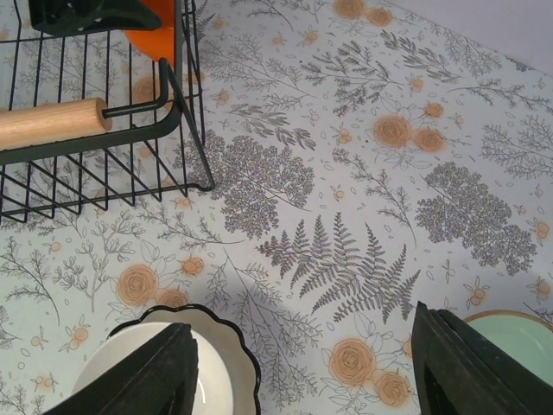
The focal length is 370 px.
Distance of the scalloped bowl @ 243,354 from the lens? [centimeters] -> 29.3 centimeters
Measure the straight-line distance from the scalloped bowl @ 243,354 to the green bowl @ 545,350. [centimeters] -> 22.9 centimeters
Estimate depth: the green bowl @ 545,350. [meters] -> 0.263 meters
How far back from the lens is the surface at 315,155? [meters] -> 0.395 meters
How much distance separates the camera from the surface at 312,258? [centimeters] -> 35.9 centimeters
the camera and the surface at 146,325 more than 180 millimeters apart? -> Yes
